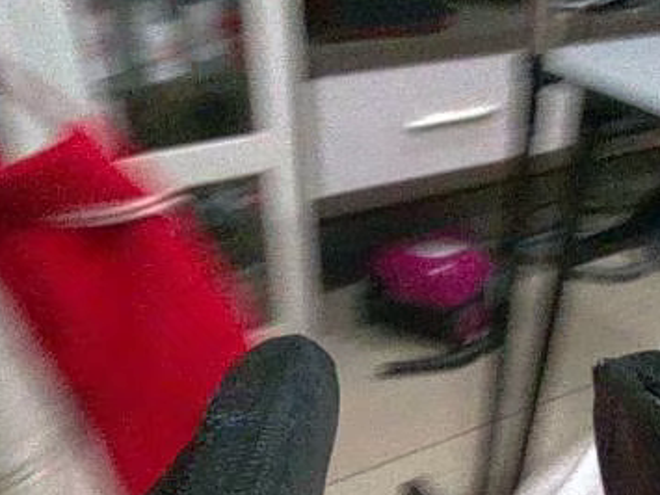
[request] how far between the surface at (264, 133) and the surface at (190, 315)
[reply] 77.5 cm
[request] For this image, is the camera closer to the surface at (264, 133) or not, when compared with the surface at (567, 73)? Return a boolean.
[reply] false
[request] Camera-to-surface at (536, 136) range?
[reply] 74.6 cm
